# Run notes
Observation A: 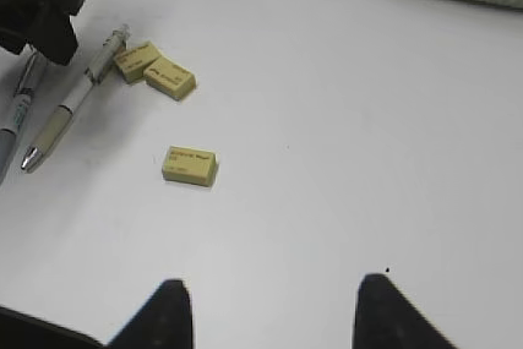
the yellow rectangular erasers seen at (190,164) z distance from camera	37.6 centimetres
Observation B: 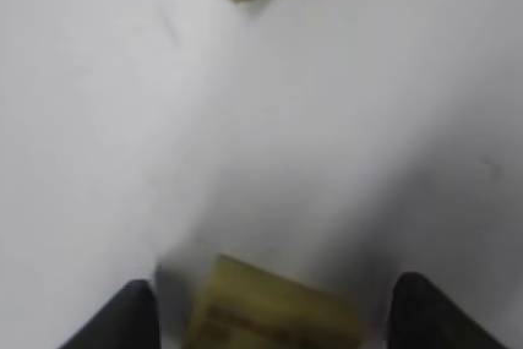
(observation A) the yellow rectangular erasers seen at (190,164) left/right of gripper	Left
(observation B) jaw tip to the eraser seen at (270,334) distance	1.3 centimetres
